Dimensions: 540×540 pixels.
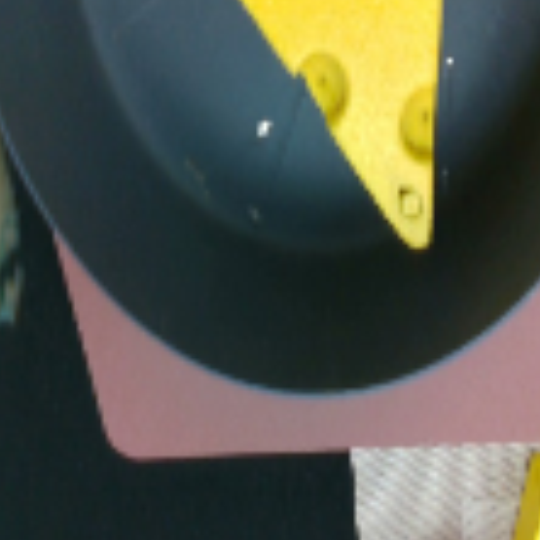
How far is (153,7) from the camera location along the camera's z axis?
131 mm

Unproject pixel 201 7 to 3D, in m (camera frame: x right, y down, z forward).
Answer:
(-0.015, -0.044, 0.131)

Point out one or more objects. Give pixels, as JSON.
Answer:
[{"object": "holed yellow cheese wedge", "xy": [372, 55]}, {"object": "grey pot", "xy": [177, 167]}]

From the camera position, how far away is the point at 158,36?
133mm

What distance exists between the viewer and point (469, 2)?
4.92 inches

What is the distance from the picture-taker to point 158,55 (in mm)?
135

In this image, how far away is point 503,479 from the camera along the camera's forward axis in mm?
245

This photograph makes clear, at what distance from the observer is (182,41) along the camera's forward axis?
13.4cm

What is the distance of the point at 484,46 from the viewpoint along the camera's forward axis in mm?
127

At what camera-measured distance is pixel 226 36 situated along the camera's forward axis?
0.437ft
